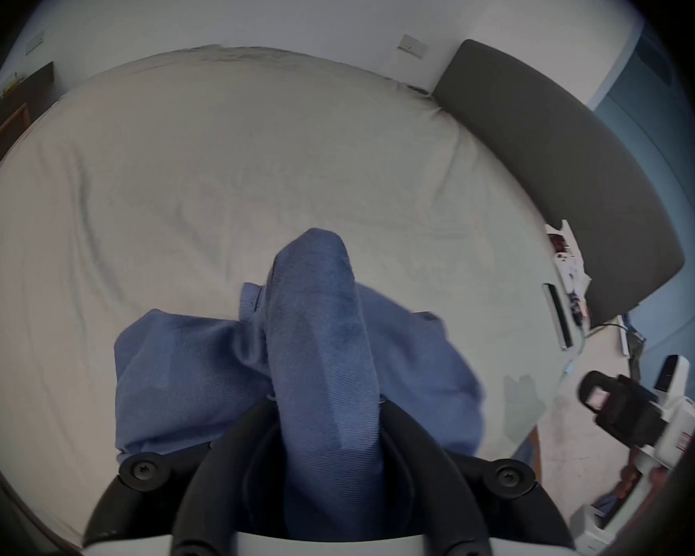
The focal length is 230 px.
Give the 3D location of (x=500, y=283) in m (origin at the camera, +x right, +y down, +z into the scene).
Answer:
(0.234, 0.008, 0.299)

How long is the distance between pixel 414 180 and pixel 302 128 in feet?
0.633

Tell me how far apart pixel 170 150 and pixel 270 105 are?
0.210 m

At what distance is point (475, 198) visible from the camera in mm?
407

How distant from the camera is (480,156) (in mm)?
645

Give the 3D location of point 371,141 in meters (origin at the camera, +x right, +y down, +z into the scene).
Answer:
(0.045, -0.240, 0.354)

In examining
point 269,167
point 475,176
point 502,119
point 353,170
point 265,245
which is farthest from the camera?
point 502,119

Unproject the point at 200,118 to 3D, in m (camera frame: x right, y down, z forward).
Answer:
(-0.217, -0.246, 0.242)

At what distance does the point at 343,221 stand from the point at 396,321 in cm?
11.3

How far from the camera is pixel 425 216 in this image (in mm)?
293

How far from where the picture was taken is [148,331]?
0.114 meters

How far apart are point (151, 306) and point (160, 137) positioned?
0.819ft

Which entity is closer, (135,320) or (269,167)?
(135,320)

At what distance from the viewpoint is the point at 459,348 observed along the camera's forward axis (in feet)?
0.693

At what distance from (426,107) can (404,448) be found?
1.100 meters

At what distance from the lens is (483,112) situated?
79.9 cm

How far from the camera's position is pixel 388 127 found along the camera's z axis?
1.398 ft

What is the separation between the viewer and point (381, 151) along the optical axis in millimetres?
345

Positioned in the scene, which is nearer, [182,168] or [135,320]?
[135,320]

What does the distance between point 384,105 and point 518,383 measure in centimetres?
71.1

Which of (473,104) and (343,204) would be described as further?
(473,104)

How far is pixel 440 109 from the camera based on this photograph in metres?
0.880

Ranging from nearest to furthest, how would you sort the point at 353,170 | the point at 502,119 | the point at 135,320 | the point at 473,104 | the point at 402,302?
the point at 135,320, the point at 402,302, the point at 353,170, the point at 502,119, the point at 473,104
